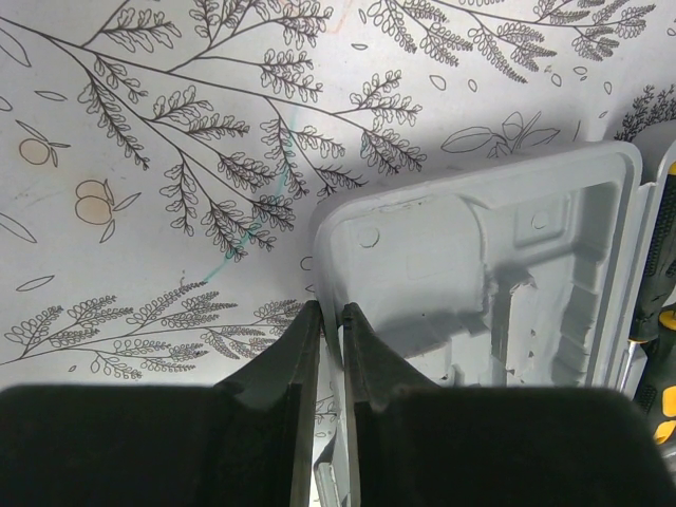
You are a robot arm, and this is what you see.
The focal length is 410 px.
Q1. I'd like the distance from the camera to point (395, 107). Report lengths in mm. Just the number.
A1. 132

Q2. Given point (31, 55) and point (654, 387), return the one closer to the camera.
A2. point (31, 55)

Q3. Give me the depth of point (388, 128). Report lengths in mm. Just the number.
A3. 134

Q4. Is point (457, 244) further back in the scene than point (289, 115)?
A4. yes

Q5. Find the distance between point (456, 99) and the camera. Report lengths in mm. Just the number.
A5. 137

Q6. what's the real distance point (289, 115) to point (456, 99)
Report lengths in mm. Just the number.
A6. 57

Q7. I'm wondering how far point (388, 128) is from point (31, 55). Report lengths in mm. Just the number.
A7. 98

